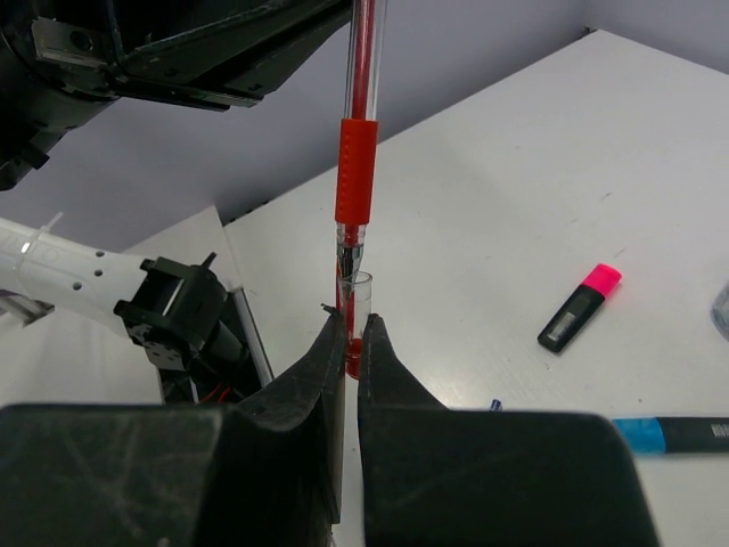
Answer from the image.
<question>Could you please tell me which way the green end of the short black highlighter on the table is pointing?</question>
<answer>The short black highlighter's end is pink rather than green, and it points towards the upper right.</answer>
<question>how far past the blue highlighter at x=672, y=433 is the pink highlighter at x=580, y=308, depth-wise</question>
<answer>0.085 metres</answer>
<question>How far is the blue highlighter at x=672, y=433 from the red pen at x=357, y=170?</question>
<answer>0.346 metres</answer>
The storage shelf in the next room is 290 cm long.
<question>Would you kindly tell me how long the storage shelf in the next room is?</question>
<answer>The storage shelf in the next room is 290 cm long.</answer>
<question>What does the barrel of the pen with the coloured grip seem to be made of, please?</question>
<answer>Clear plastic</answer>
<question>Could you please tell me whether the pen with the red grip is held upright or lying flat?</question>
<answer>Held upright</answer>
